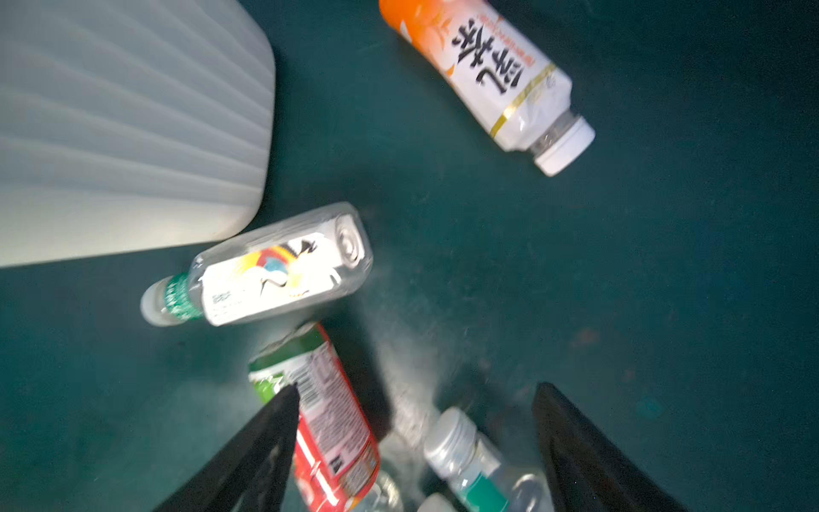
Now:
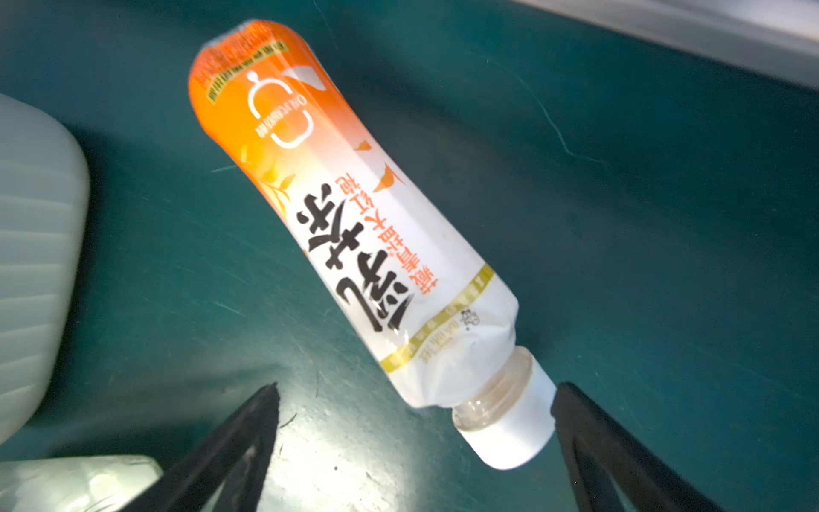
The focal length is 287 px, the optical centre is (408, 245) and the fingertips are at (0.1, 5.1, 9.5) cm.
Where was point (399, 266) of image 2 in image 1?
[515, 55]
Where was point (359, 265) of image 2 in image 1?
[493, 58]
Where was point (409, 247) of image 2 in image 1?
[519, 46]
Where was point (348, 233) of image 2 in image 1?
[486, 43]
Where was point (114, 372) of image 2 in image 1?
[303, 186]
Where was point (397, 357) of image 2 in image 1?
[513, 106]
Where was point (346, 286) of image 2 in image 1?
[484, 73]
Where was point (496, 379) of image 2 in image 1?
[559, 120]
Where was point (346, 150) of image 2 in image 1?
[479, 2]
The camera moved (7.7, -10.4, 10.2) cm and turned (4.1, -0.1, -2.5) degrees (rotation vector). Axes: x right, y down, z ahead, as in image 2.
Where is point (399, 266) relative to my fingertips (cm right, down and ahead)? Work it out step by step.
Same point in image 1: (515, 55)
Lens distortion: small, but non-square pixels can throw off triangulation
Estimated depth ~ 9.6 cm
Right of the camera = (x - centre x) * depth / focal length = (399 - 408) * 9.6 / 287 = -0.3 cm
Down from the camera = (y - centre y) * depth / focal length = (266 - 245) * 9.6 / 287 = 0.7 cm
From the fingertips = (right, down, depth) - fingertips = (-0.3, 0.7, 9.6) - (0.1, 5.1, 9.5) = (-0.4, -4.4, 0.1) cm
Between the fingers? no
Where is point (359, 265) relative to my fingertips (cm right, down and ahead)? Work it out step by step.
Same point in image 1: (493, 58)
Lens distortion: small, but non-square pixels can throw off triangulation
Estimated depth ~ 9.9 cm
Right of the camera = (x - centre x) * depth / focal length = (359 - 408) * 9.9 / 287 = -1.7 cm
Down from the camera = (y - centre y) * depth / focal length = (265 - 245) * 9.9 / 287 = 0.7 cm
From the fingertips = (right, down, depth) - fingertips = (-1.7, 0.7, 9.9) - (0.1, 5.1, 9.5) = (-1.8, -4.4, 0.4) cm
Between the fingers? no
